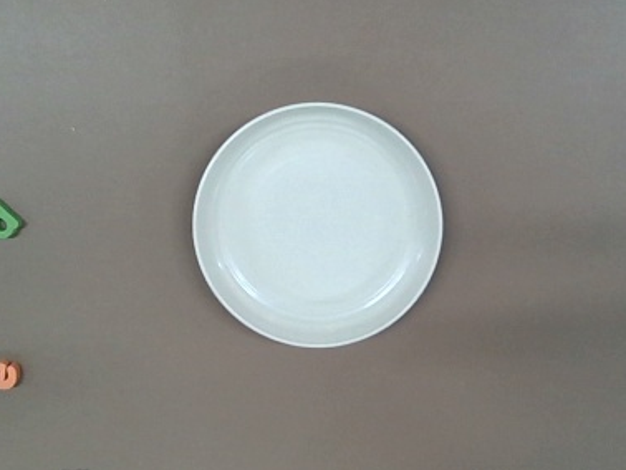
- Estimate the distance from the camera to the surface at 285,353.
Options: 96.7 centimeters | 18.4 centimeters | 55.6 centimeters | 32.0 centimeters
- 55.6 centimeters
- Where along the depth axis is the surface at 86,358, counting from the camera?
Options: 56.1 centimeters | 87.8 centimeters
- 56.1 centimeters
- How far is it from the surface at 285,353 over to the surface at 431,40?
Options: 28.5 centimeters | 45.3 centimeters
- 28.5 centimeters
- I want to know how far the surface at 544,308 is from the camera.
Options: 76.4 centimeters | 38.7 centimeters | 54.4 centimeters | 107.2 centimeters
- 54.4 centimeters
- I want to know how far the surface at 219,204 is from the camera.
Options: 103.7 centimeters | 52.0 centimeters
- 52.0 centimeters
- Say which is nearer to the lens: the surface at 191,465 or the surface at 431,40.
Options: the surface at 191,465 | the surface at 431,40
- the surface at 431,40
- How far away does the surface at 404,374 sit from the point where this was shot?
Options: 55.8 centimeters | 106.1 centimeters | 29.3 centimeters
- 55.8 centimeters
